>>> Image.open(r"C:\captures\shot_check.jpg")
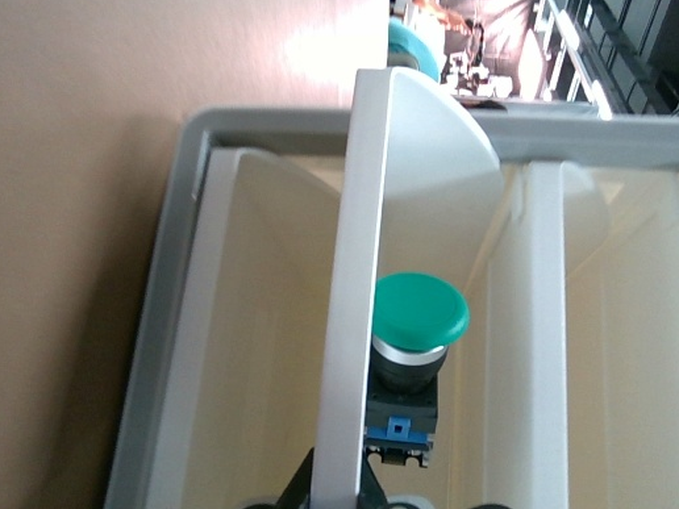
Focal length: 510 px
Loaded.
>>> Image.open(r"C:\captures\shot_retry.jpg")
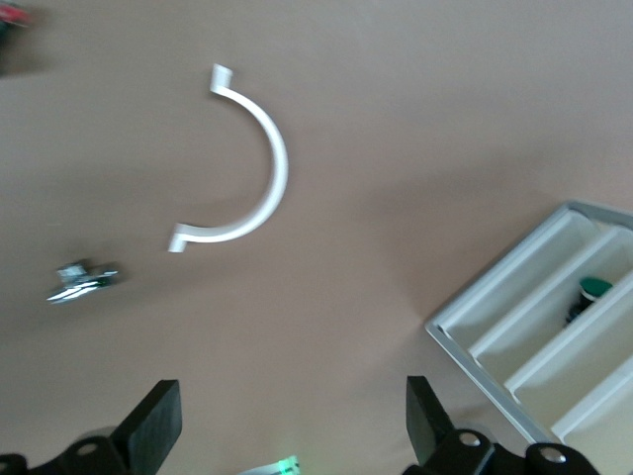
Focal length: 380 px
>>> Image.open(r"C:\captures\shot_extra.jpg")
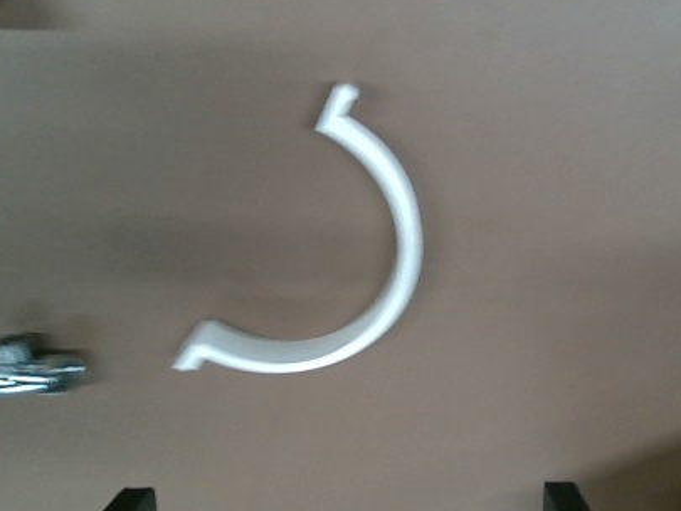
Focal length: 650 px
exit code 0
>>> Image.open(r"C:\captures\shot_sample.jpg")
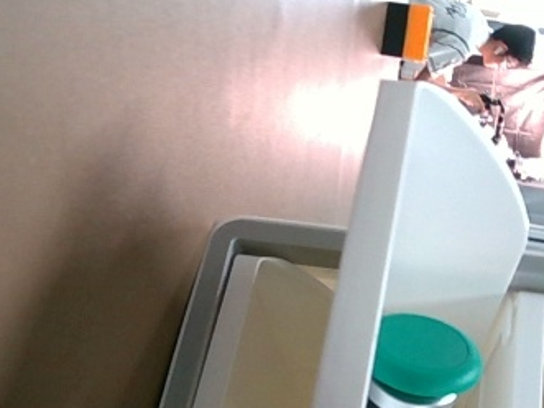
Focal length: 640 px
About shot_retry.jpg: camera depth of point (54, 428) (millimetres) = 466
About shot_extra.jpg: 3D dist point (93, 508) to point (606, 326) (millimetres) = 369
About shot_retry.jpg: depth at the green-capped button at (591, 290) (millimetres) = 482
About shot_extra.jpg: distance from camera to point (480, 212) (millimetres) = 372
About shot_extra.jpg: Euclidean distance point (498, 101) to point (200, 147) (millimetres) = 165
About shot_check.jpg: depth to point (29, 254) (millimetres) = 140
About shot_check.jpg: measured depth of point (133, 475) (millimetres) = 177
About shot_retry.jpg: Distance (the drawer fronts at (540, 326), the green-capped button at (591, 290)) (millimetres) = 76
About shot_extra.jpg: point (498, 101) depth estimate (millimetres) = 347
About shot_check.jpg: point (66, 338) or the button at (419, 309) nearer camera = point (66, 338)
